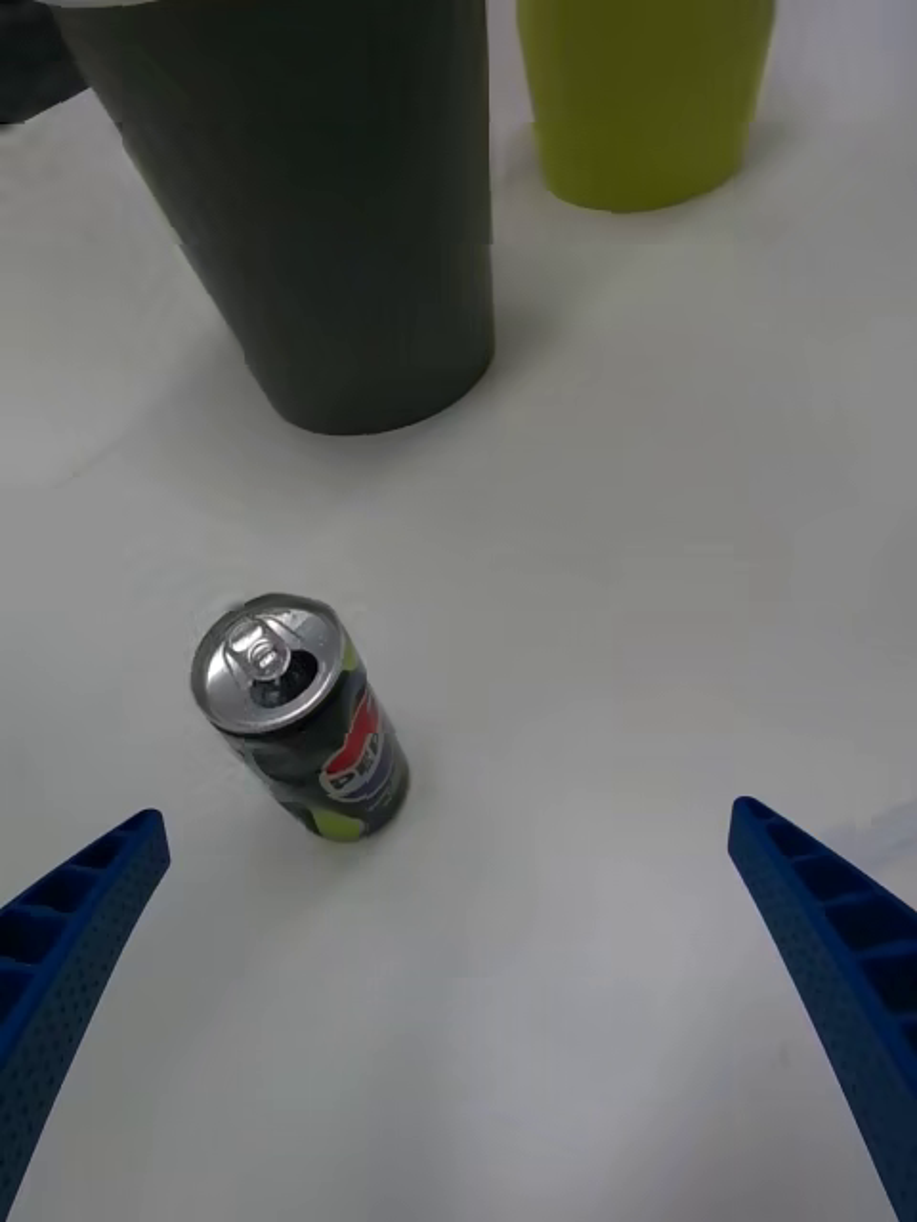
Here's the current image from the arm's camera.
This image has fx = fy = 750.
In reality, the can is 4.9 cm wide.
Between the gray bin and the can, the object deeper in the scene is the gray bin.
